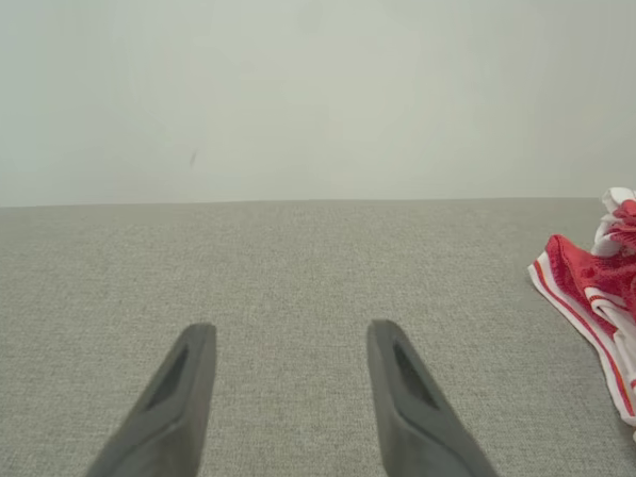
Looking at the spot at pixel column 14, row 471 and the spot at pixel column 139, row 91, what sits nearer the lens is the spot at pixel column 14, row 471.
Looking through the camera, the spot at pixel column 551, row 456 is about 21.1 centimetres away.
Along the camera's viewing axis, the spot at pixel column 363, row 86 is 62.3 centimetres out.
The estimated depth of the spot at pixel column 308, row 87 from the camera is 62.2 centimetres.
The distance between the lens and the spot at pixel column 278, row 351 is 26.8 centimetres.
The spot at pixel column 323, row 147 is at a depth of 64.7 centimetres.
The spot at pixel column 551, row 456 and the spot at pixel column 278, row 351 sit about 13.8 centimetres from each other.
